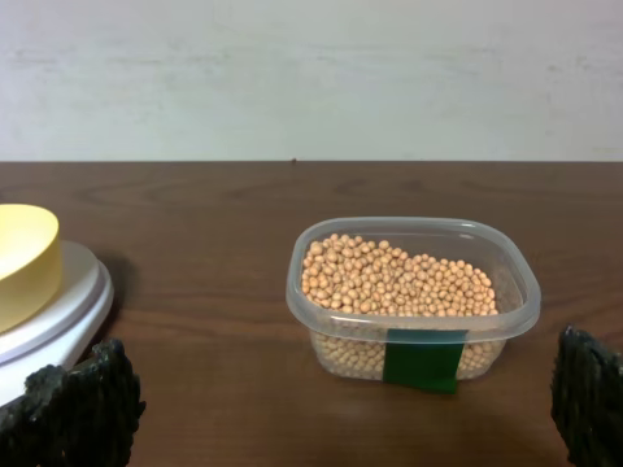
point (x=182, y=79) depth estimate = 56.4 cm.
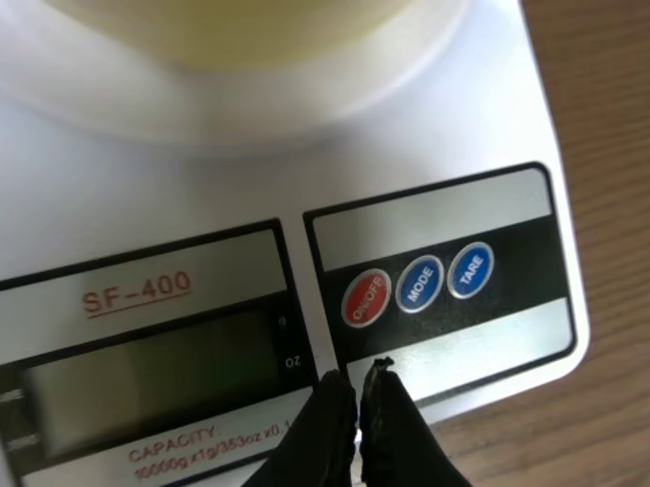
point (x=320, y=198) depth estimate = 10.7 cm.
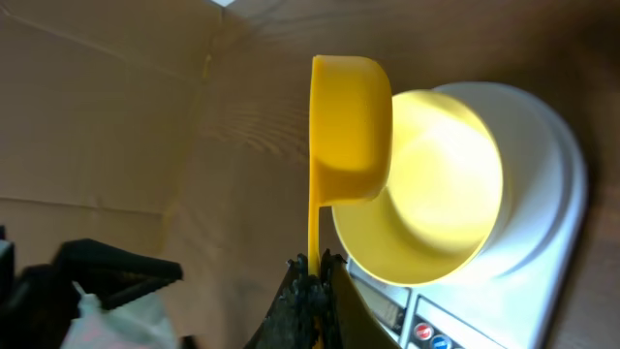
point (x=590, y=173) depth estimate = 18.7 cm.
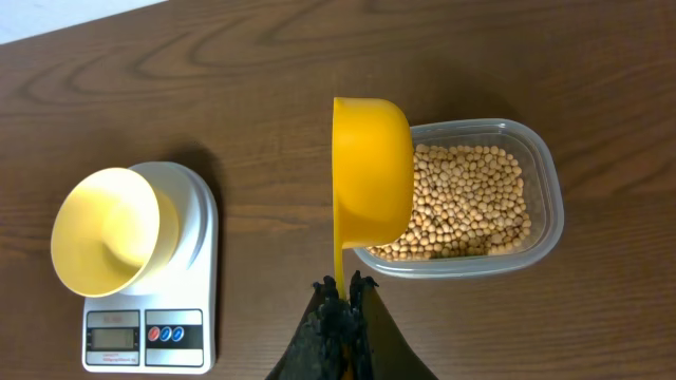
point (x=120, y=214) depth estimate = 36.1 cm.
